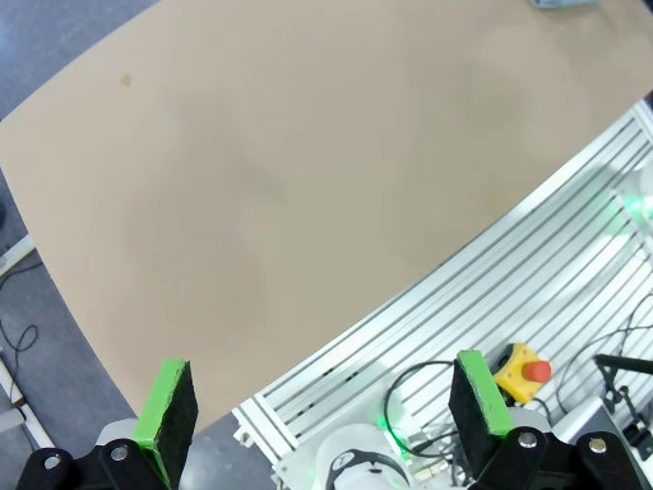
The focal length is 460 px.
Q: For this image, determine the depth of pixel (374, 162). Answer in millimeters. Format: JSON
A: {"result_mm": 645}
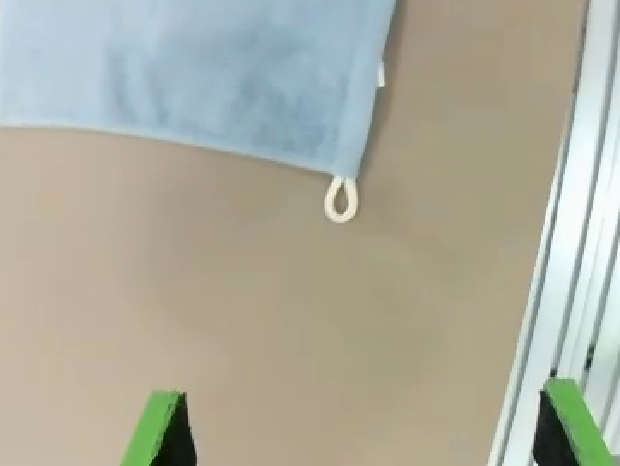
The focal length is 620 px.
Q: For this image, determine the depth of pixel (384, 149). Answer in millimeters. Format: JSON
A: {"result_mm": 408}
